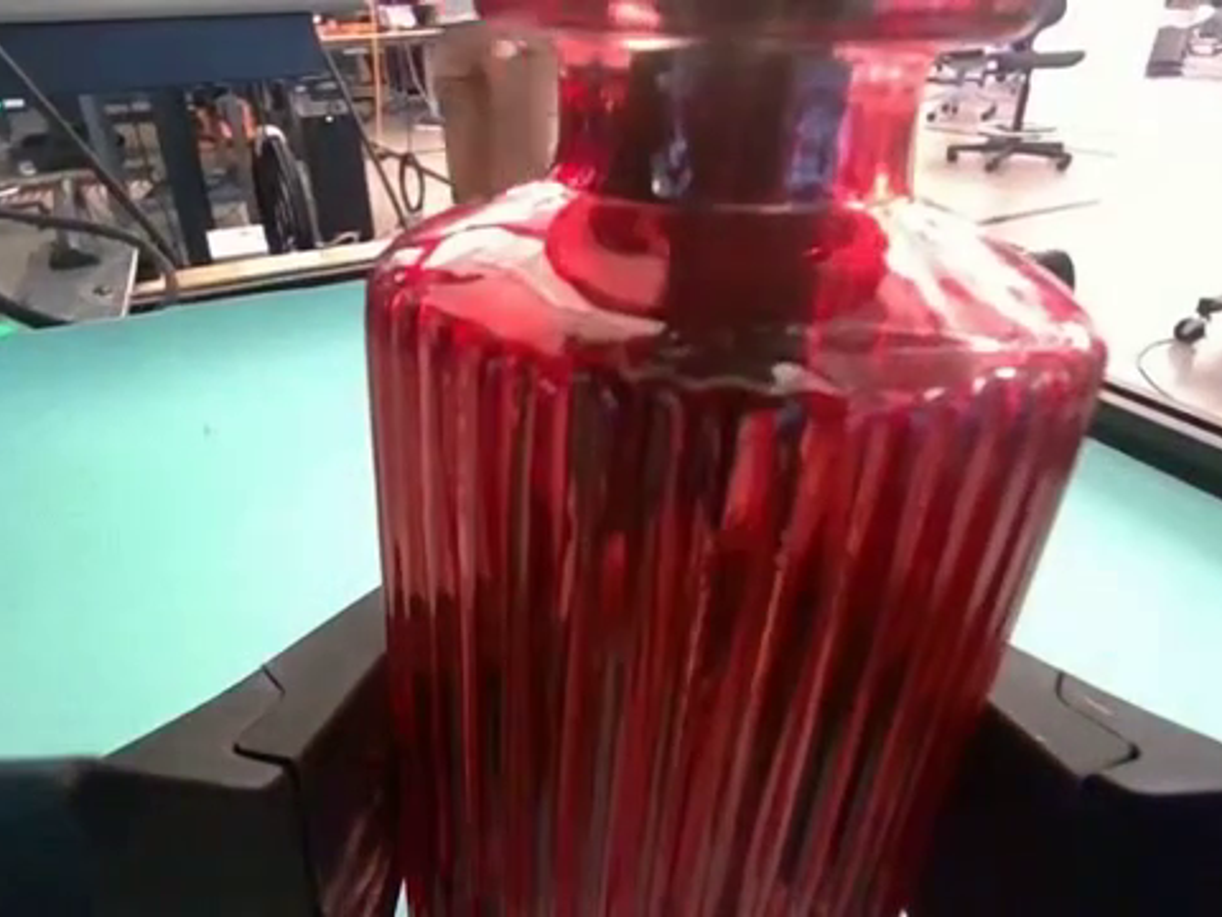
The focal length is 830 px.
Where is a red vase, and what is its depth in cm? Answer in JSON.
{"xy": [737, 380], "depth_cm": 5.0}
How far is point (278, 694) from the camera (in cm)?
6.9
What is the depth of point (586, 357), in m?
0.051
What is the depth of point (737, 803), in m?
0.062
